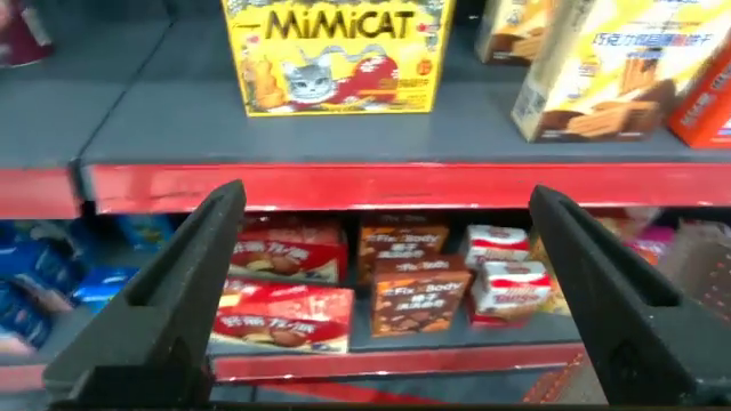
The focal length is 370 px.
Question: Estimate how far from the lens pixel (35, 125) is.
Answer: approx. 32.5 centimeters

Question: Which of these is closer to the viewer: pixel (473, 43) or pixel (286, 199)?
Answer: pixel (286, 199)

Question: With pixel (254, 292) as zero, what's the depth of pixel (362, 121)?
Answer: approx. -18.2 centimeters

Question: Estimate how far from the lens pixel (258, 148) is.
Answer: approx. 32.6 centimeters

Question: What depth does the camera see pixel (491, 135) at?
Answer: approx. 37.7 centimeters

